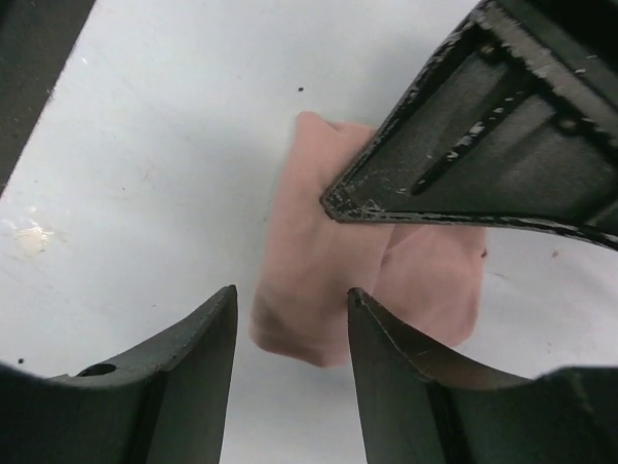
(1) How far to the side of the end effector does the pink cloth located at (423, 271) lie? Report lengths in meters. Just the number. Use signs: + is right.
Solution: 0.061
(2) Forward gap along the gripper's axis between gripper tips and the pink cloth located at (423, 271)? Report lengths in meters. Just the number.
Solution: 0.028
